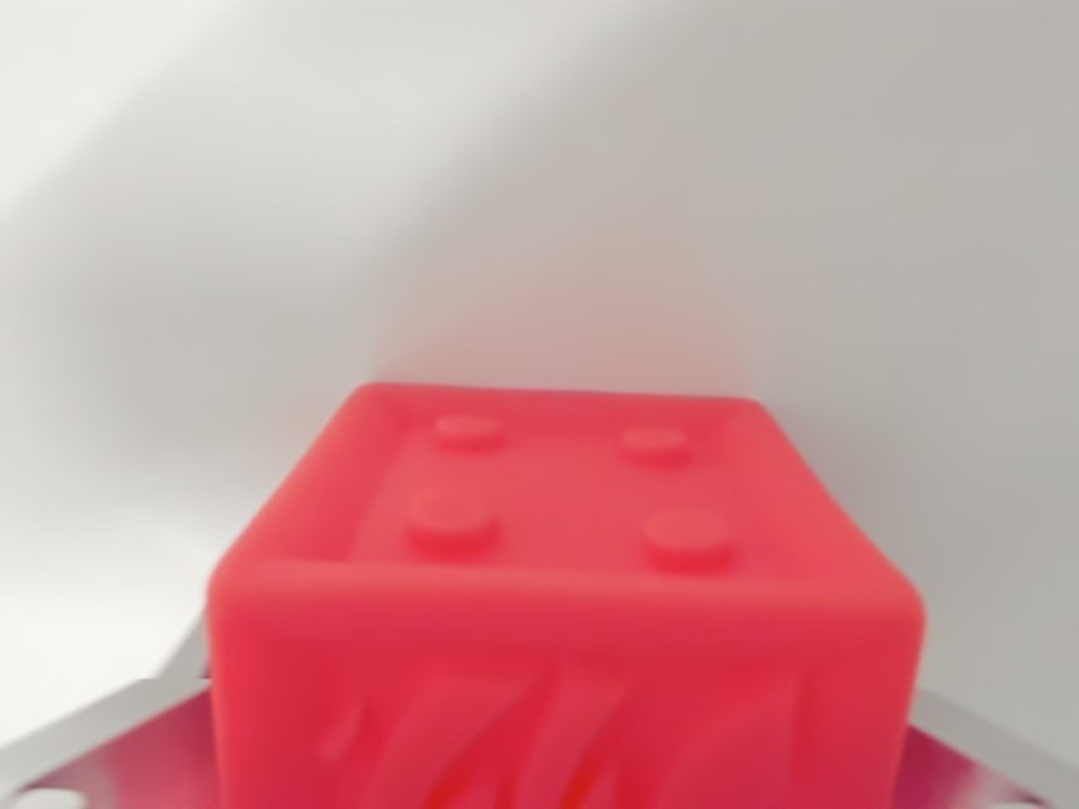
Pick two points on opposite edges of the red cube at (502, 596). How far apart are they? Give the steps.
True size ≈ 5.5 cm
Edge pixels: (211, 596), (917, 596)
Size in the image = 917 - 211 = 706 px
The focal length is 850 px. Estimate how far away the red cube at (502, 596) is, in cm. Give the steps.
Depth = focal length · true size / size in the image = 850 · 5.5 / 706 = 6.6 cm
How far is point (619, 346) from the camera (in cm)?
10.7
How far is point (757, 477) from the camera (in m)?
0.090
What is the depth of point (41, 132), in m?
0.099
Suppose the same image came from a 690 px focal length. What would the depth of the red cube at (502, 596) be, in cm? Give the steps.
Depth = focal length · true size / size in the image = 690 · 5.5 / 706 = 5.4 cm
